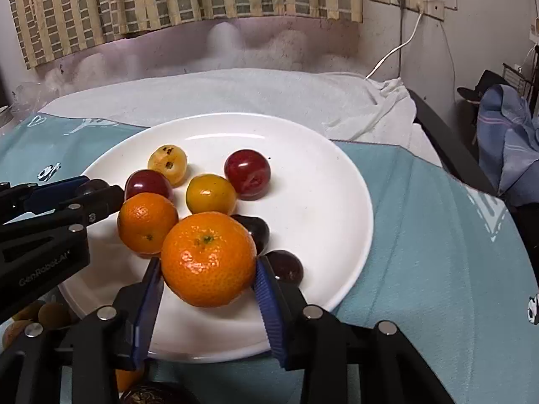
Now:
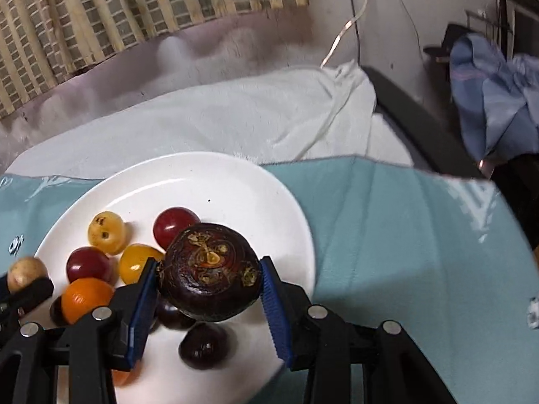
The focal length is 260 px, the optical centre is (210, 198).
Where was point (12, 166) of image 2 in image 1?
[44, 108]
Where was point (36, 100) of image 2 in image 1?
[78, 54]
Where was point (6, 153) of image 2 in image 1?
[35, 100]
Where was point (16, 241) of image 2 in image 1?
[49, 169]
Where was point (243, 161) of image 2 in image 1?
[306, 129]
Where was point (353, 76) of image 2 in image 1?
[399, 91]
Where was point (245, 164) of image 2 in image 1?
[309, 131]
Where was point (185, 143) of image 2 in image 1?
[241, 112]
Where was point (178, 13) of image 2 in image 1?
[239, 2]
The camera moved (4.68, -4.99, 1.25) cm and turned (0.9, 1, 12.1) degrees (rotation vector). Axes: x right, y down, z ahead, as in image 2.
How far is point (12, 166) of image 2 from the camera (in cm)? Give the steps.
Match in image 1: (44, 108)
Lens distortion: too large to triangulate
Depth by eye ~ 56.3 cm
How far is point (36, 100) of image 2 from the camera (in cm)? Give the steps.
Match in image 1: (78, 54)
Lens distortion: too large to triangulate
Depth by eye ~ 94.5 cm
